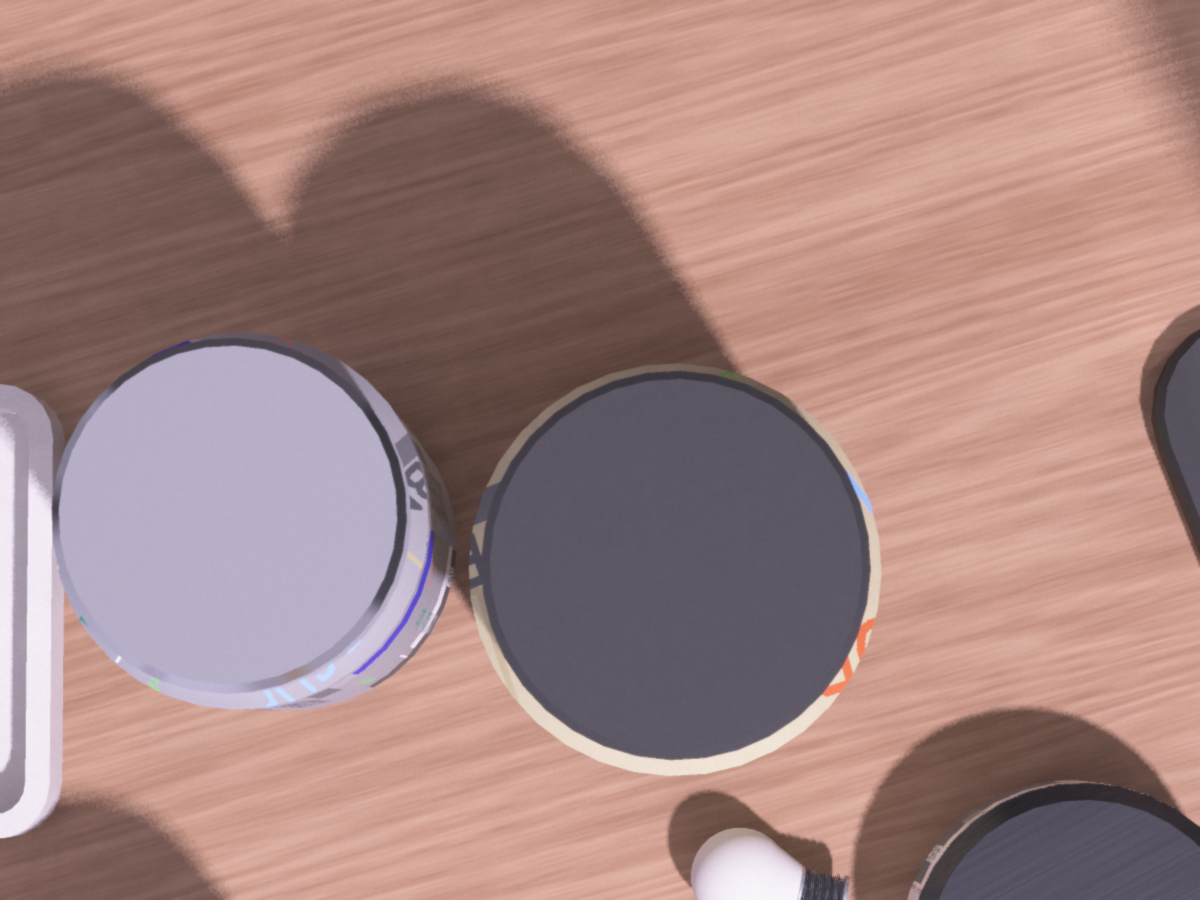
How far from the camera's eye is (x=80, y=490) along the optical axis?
658 mm

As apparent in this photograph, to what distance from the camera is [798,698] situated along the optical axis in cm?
64.7

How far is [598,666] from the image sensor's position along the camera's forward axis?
64.8cm

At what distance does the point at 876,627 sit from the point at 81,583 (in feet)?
0.724

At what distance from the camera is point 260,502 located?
658 mm

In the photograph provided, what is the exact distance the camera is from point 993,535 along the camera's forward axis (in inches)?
30.91

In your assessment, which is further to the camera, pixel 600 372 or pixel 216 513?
pixel 600 372

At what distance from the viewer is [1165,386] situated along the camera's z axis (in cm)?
77.8

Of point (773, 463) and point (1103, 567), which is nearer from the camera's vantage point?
point (773, 463)

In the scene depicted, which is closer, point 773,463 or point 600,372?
point 773,463

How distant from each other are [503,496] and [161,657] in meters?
0.080

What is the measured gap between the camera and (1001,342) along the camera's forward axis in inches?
31.07

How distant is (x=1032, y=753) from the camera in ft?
2.560

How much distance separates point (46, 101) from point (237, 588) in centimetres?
19.6

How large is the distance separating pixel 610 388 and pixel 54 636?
0.193 metres

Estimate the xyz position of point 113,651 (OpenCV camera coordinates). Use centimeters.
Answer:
(-10.3, 4.3, 65.7)

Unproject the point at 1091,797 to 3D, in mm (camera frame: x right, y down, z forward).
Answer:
(118, 84, 745)

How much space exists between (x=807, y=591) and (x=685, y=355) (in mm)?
152

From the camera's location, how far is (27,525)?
0.785m

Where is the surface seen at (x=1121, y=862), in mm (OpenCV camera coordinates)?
(125, 99, 743)

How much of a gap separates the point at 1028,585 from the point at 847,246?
0.098 meters
